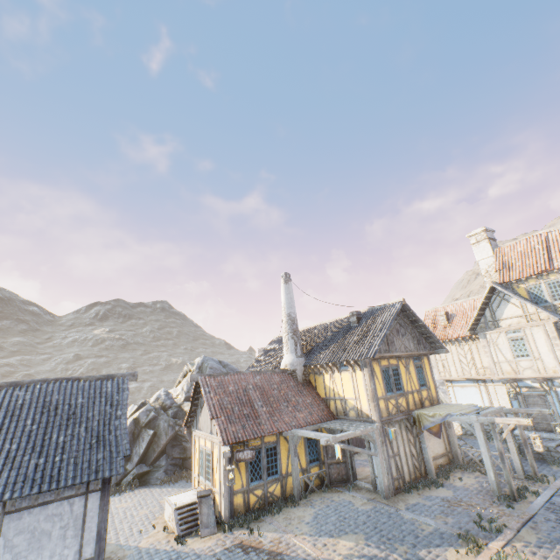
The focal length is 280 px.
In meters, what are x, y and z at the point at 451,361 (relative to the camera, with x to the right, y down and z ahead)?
(13.41, 6.41, 21.95)

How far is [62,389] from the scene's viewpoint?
10.4 m

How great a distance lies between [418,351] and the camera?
16.3 meters

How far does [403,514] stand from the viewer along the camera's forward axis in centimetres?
1077

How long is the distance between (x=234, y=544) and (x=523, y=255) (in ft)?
74.6

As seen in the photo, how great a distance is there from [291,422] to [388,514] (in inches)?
203

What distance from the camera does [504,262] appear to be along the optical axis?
1939 centimetres

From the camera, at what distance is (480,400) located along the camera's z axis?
20.5m

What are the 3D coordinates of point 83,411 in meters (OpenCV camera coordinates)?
(-7.07, 4.74, 10.08)

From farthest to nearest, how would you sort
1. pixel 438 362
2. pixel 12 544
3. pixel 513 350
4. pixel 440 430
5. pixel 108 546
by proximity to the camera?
pixel 438 362 > pixel 513 350 > pixel 440 430 > pixel 108 546 > pixel 12 544

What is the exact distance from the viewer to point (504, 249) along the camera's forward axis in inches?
800

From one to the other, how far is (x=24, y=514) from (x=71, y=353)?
7851 cm

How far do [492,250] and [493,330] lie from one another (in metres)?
6.16

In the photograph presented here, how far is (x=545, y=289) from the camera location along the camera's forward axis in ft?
55.4

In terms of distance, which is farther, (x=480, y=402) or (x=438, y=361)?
(x=438, y=361)

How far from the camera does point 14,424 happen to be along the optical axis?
8938mm

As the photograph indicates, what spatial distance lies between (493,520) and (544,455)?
828 cm

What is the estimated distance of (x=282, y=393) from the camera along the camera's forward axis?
15547 mm

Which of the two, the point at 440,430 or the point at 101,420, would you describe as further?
the point at 440,430

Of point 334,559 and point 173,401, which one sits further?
point 173,401

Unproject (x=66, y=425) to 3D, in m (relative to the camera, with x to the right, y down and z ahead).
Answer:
(-7.23, 4.92, 9.46)

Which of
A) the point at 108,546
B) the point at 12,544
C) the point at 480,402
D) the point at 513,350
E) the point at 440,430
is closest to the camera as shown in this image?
the point at 12,544

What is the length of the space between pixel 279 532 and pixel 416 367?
10643 millimetres
